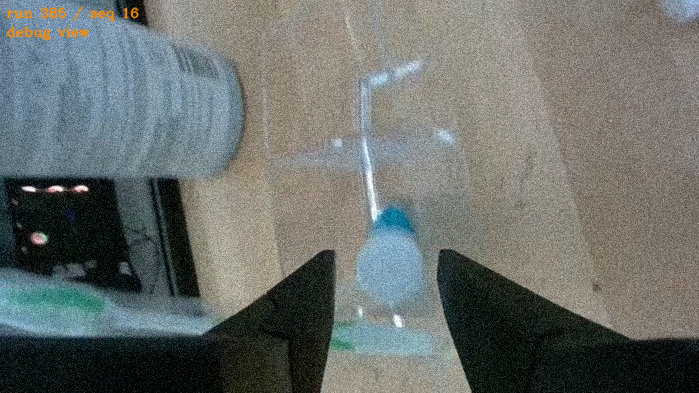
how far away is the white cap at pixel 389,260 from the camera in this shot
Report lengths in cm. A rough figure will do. 11
